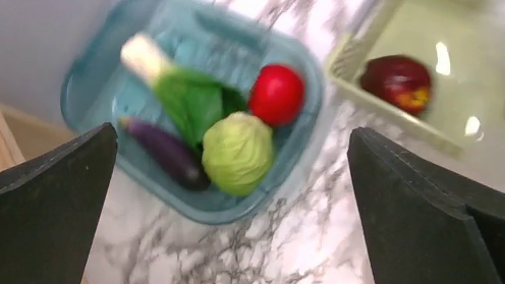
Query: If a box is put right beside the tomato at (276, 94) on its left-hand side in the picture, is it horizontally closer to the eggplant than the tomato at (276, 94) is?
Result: Yes
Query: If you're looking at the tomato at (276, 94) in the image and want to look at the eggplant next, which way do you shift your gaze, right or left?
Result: Left
